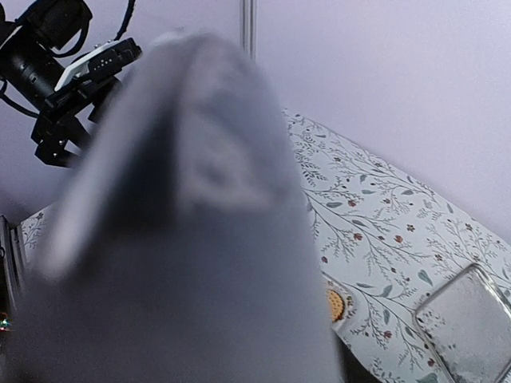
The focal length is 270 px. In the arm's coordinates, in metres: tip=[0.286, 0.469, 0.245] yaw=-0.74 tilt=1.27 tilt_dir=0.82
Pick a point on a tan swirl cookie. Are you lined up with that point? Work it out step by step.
Tan swirl cookie: pixel (336, 301)
Where the gripper would land, going straight down: below the image
Error right in the image: about 0.102 m
Error up in the image: about 0.106 m
Image right, in the arm's axes = (cos(yaw), sin(yaw)) = (cos(-0.74), sin(-0.74)) = (0.738, -0.674)
Image up, in the arm's axes = (-sin(yaw), cos(yaw)) = (0.674, 0.738)
Move = error right * image right + error up * image up = 0.102 * (0.738, -0.674) + 0.106 * (0.674, 0.738) = (0.147, 0.009) m
New position = tip + move = (0.286, 0.469) + (0.147, 0.009) = (0.433, 0.478) m
Distance to move = sqrt(0.147^2 + 0.009^2) = 0.147 m
Lined up (within 0.02 m)? 0.147 >= 0.02, so no
